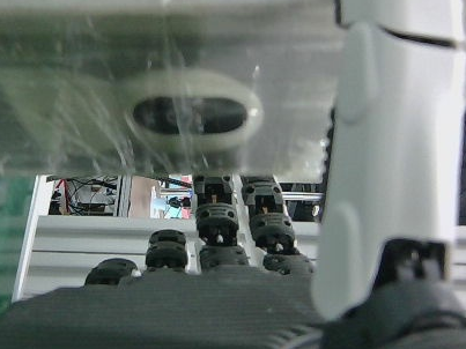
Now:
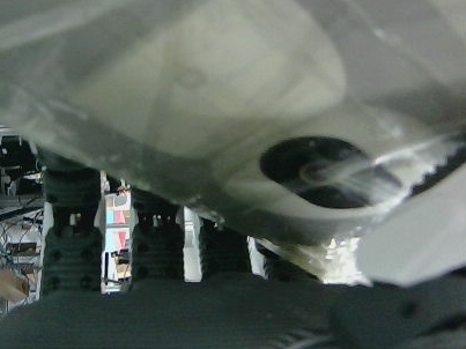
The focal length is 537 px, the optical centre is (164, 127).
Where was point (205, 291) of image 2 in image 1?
on the gripper
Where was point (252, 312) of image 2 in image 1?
on the gripper
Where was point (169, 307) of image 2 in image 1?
on the gripper
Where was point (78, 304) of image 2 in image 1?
on the gripper
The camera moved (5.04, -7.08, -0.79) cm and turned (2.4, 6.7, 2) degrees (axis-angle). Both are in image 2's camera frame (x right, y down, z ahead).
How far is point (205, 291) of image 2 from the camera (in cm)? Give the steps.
In image 1: it moves with the camera, so can't triangulate
Estimated depth ≈ 9.1 cm
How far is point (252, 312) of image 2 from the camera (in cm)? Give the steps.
In image 1: it moves with the camera, so can't triangulate
Estimated depth ≈ 8.5 cm
